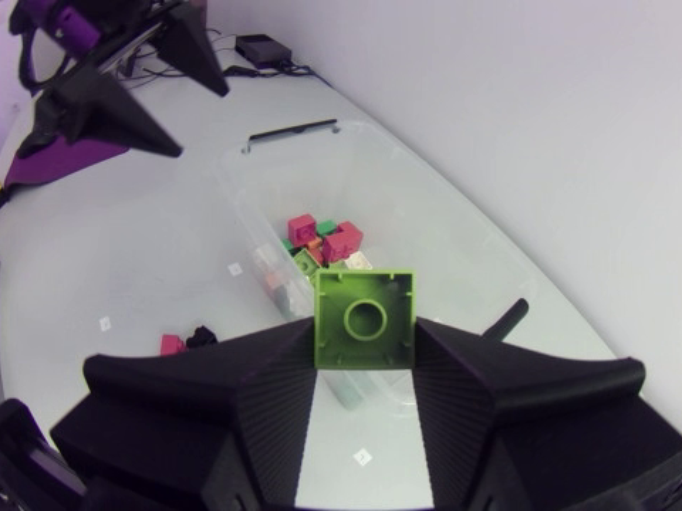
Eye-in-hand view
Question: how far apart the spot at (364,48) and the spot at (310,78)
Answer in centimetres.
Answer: 23.1

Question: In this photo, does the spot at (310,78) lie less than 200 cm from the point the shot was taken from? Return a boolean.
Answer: true

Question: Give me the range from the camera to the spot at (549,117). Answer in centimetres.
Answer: 41.3

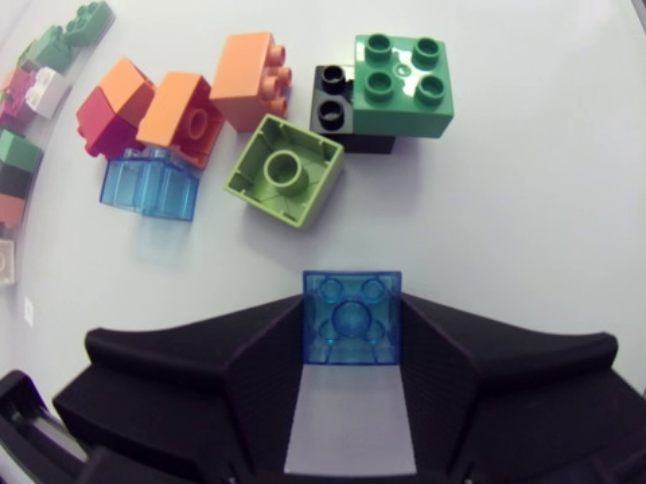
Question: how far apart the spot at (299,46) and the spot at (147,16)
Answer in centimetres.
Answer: 12.9

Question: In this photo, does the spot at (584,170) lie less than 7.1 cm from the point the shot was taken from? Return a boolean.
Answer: false

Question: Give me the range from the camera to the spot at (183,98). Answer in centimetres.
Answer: 9.8

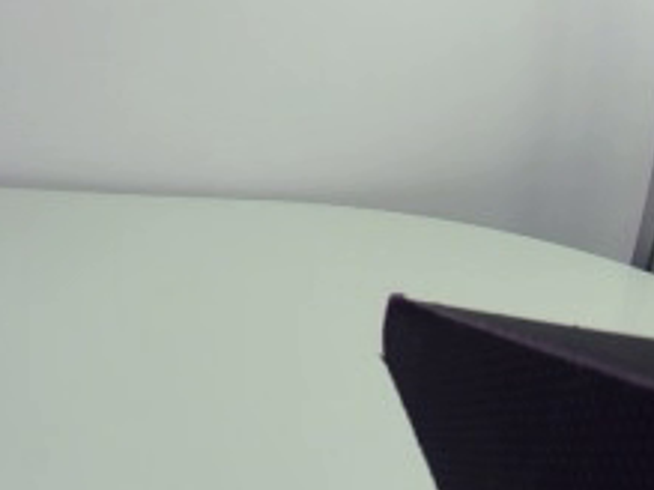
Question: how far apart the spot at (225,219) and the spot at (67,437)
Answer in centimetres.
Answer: 39.6

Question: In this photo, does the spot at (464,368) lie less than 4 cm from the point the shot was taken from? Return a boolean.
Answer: false

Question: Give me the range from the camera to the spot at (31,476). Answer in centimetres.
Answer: 31.8

